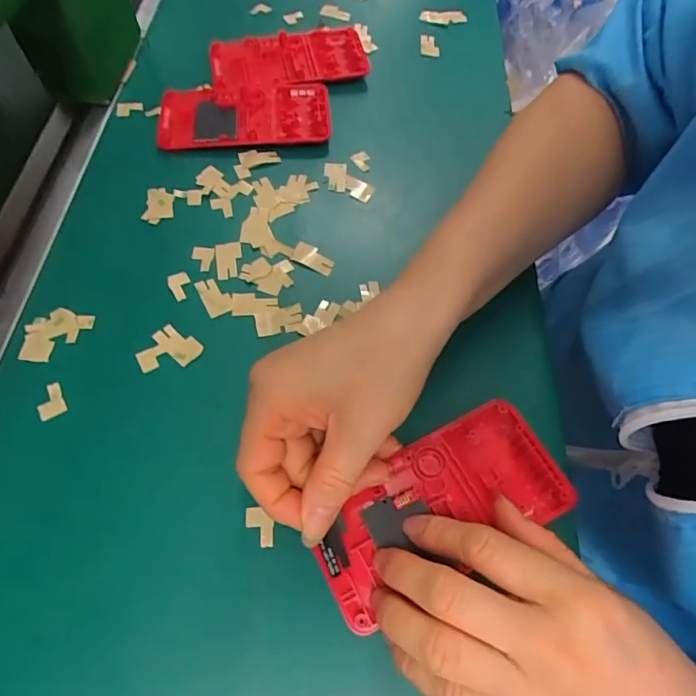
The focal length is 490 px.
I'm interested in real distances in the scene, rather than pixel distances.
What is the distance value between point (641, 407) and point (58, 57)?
1.324 feet

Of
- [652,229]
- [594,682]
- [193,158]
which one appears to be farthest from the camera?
[193,158]

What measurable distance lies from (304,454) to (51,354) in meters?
0.16

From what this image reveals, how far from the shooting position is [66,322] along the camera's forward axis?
28.0 cm

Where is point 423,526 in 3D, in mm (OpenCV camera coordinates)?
(34, 80, 221)

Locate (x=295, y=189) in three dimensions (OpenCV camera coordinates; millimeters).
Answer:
(-36, -108, 338)

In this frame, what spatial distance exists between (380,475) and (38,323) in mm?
211

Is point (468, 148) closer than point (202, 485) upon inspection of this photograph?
No

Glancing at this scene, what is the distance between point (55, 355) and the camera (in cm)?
27.1

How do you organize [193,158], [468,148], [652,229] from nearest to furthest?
[652,229]
[193,158]
[468,148]

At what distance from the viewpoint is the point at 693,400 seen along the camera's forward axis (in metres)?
0.16

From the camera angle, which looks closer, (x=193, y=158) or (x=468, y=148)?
(x=193, y=158)

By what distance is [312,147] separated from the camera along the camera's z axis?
1.168ft

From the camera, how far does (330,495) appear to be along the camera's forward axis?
0.671 feet

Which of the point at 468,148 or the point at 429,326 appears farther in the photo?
the point at 468,148

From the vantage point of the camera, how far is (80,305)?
0.932ft

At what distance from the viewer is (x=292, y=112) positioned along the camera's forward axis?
36.8 cm

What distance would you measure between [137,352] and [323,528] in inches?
5.73

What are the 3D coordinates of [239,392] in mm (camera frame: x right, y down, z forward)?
(-60, 25, 273)

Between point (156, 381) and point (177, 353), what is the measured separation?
0.02 meters

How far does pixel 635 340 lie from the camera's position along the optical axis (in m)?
0.22

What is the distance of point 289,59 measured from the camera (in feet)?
1.29

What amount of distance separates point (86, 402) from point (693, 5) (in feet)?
1.14
